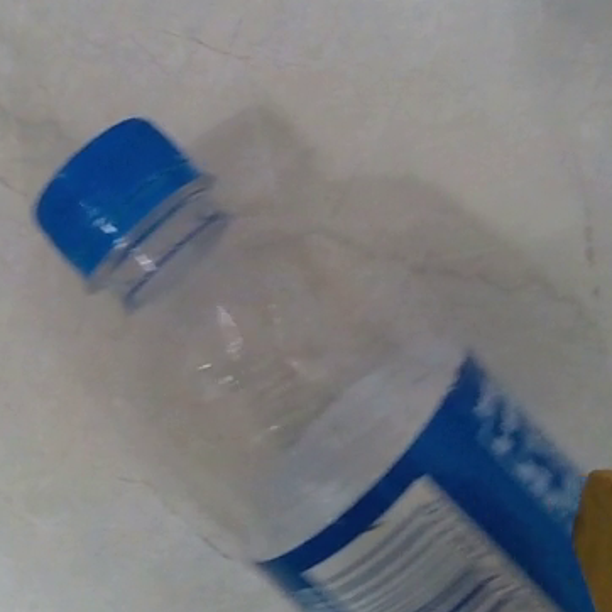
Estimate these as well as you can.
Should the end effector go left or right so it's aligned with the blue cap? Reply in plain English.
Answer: Left, judging by the image.
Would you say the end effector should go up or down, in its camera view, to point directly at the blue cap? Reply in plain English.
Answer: Nudge it up.
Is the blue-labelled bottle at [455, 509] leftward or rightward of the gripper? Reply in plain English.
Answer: Confirmed: right.
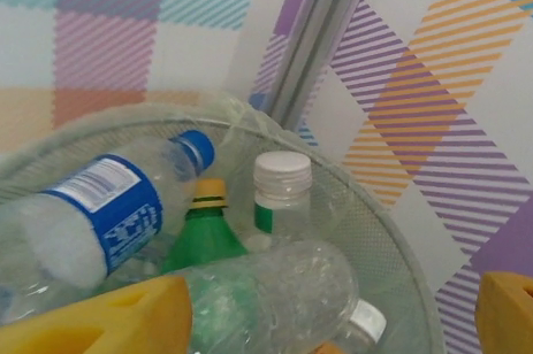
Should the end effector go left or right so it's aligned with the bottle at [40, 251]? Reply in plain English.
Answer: Left, judging by the image.
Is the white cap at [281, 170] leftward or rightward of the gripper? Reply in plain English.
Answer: Confirmed: left.
